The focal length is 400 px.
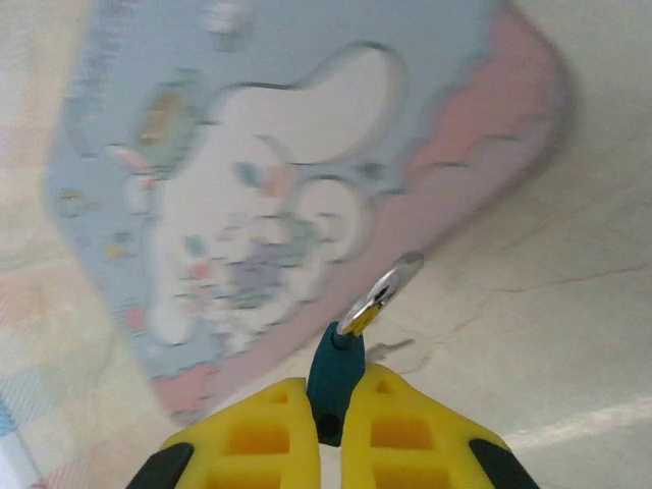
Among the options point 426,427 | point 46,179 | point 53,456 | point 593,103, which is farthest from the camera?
point 53,456

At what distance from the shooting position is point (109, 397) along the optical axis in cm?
37.5

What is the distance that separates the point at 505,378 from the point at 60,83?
1.134 feet

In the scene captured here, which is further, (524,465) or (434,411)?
(524,465)

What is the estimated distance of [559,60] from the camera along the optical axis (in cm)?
12.5

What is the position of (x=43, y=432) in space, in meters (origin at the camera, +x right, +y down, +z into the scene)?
(-0.362, 0.243, 0.517)

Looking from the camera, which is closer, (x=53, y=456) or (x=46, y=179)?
(x=46, y=179)

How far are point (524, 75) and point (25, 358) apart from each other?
1.938 ft

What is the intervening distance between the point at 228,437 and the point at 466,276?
0.119 meters

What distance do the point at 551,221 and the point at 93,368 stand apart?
0.405 metres

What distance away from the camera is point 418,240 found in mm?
166

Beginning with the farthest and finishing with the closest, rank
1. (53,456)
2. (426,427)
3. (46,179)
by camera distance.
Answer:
(53,456), (46,179), (426,427)

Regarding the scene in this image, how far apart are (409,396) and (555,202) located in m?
0.096

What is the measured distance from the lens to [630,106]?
0.119 metres

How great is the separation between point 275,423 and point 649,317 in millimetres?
128

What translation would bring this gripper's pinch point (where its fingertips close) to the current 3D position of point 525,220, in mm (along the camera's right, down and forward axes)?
(71, -44, 49)

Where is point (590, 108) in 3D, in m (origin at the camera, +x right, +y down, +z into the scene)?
(0.084, -0.043, 0.124)

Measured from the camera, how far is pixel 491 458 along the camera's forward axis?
0.189ft

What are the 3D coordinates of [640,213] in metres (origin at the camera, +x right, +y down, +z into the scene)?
(0.099, -0.010, 0.123)

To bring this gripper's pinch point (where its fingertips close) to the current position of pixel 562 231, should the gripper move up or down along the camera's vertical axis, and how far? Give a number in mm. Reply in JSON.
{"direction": "up", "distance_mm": 40}

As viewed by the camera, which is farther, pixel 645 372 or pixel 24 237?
pixel 24 237

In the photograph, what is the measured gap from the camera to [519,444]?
6.40 inches

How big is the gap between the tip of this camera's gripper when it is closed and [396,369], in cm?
10.3

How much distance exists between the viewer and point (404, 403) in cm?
7.4

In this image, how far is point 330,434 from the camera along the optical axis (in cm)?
8.3

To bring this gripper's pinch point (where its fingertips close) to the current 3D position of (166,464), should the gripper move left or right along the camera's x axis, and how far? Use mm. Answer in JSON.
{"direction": "left", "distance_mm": 24}

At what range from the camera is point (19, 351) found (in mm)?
494
